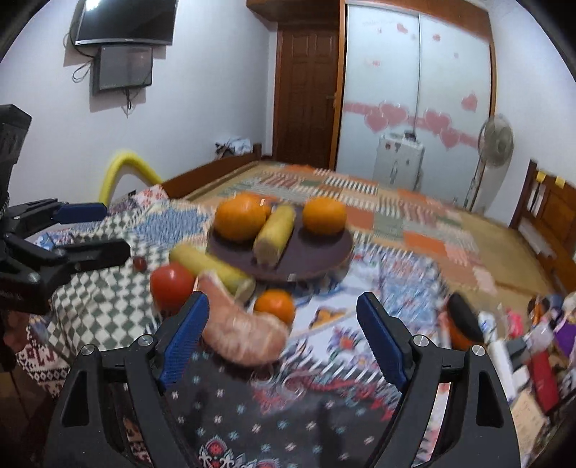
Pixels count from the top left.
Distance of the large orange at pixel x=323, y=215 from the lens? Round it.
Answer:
29 cm
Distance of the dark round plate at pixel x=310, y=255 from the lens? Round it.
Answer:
28 cm
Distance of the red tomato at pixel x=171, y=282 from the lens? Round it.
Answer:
18 cm
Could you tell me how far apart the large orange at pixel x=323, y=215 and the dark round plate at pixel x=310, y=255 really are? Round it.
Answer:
6 cm
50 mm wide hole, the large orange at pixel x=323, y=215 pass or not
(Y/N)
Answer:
N
